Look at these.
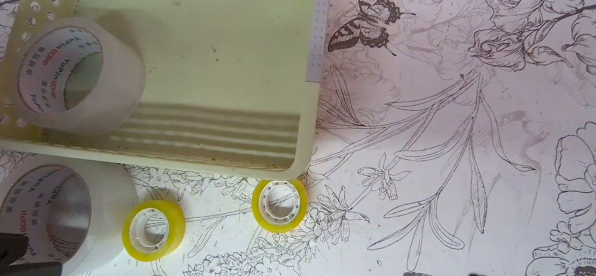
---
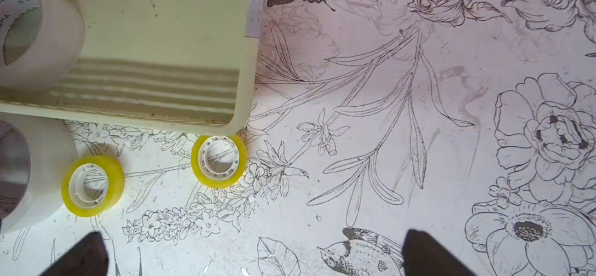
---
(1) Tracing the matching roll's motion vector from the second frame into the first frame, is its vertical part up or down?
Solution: Down.
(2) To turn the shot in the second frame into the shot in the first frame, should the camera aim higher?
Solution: Yes.
